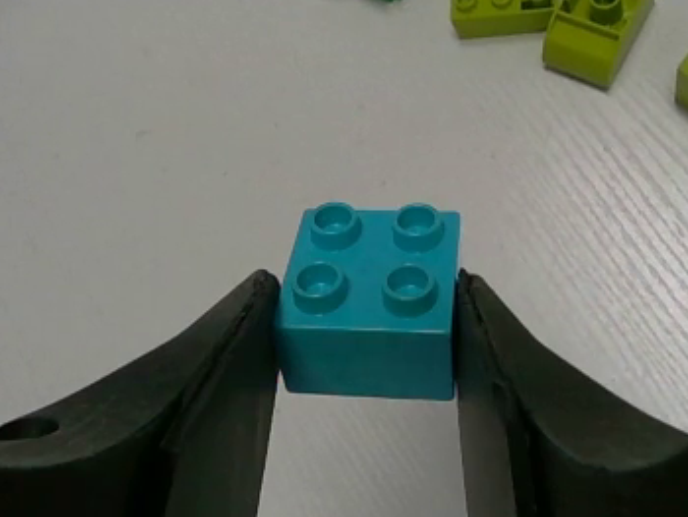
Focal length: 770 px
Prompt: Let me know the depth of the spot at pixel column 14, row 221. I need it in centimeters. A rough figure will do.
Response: Approx. 43 centimetres.

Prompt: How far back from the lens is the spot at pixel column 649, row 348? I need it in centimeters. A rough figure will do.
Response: Approx. 30 centimetres.

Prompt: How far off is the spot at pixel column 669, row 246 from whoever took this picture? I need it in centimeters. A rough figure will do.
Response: Approx. 30 centimetres.

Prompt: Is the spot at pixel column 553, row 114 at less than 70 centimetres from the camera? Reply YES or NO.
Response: YES.

